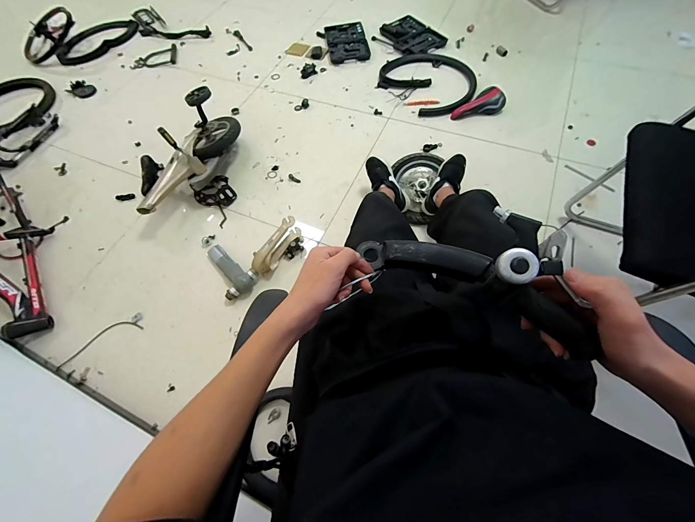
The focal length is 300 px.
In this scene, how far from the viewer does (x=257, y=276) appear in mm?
1078

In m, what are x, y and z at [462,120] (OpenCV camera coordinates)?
(0.559, -0.685, 1.436)

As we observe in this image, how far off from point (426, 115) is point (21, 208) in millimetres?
1893

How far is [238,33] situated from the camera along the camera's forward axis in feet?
6.084

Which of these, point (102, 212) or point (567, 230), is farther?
point (102, 212)

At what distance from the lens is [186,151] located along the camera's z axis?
118.3 centimetres

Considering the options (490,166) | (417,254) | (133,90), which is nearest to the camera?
(417,254)

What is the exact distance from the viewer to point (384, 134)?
1425 mm

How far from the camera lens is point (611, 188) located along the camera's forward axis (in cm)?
118.0

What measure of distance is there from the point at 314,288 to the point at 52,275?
138.2cm

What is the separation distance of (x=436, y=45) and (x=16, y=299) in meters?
2.257

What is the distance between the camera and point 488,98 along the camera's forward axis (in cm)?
140.6

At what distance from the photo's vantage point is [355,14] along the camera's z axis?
1870 mm

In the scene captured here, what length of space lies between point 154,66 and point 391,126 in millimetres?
1517

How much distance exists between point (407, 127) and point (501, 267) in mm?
1334

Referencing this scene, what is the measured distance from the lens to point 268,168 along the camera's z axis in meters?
1.365

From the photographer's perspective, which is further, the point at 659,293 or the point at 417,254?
the point at 659,293

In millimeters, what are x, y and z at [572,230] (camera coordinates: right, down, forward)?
(868, -118, 1142)

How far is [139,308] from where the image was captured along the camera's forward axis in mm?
1085

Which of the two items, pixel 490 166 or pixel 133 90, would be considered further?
pixel 133 90

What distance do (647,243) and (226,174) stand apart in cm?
145.3

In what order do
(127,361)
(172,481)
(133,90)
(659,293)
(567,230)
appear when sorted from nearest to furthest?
(172,481), (659,293), (127,361), (567,230), (133,90)

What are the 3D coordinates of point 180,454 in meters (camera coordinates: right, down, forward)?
(-0.139, 0.160, 0.245)
